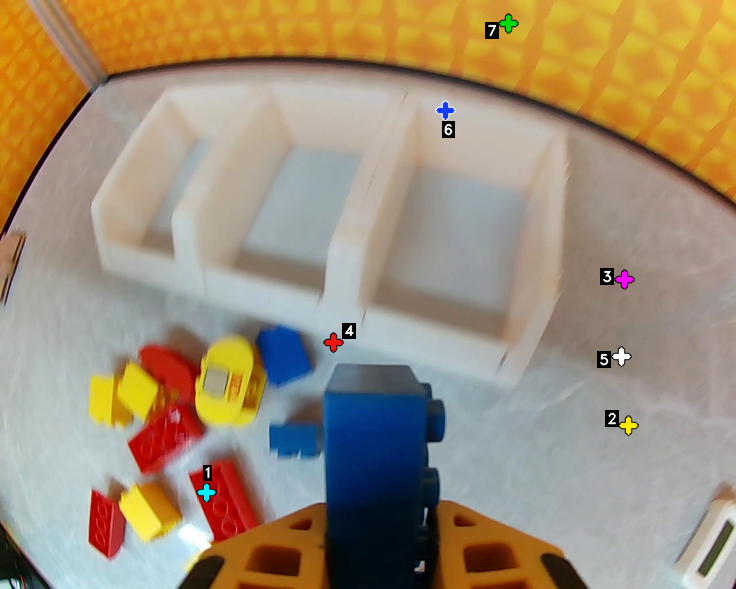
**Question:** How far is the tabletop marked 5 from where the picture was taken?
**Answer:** Approximately 25.6 centimetres.

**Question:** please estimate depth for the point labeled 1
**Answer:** Approximately 23.5 centimetres.

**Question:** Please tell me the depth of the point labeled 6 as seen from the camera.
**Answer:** Approximately 24.5 centimetres.

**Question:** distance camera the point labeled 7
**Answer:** Approximately 27.0 centimetres.

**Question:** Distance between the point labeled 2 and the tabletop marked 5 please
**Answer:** Approximately 5.6 centimetres.

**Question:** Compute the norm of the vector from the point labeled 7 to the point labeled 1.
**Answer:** Approximately 48.1 centimetres.

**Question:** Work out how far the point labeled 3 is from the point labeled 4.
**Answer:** Approximately 24.8 centimetres.

